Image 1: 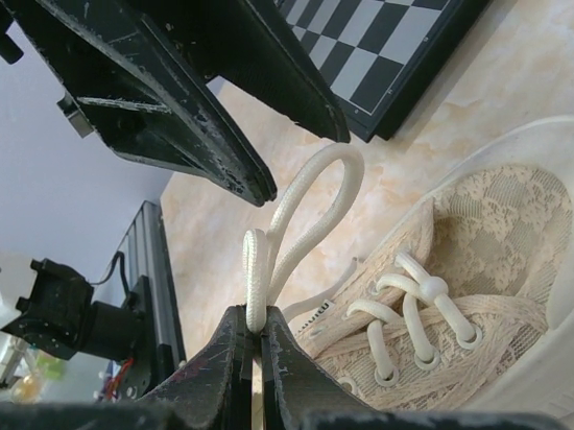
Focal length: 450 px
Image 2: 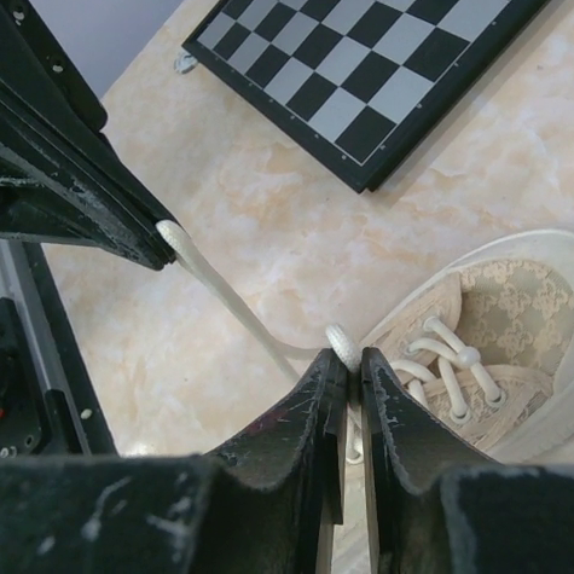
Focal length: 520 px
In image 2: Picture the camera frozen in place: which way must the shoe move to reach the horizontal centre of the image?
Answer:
left
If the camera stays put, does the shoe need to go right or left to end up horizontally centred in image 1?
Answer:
left
